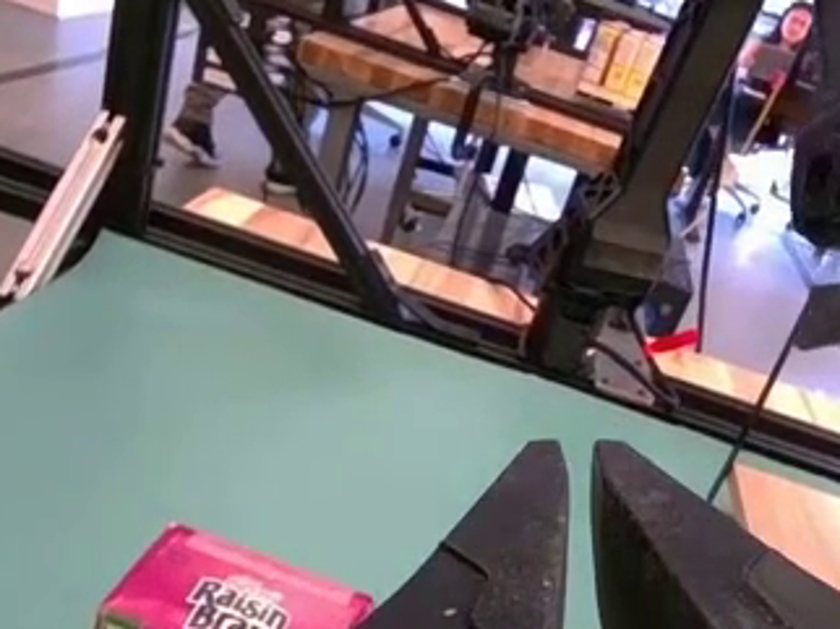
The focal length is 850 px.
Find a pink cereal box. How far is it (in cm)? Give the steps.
Location: (210, 604)
Opposite edges: (110, 592), (361, 592)
Span in pixels = 361 - 110 = 251 px
Actual span ≈ 7.4 cm
Depth = focal length · actual span / span in pixels = 850 · 7.4 / 251 = 25.1 cm
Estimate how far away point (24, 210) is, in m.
0.667
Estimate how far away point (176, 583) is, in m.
0.254
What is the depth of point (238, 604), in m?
0.254
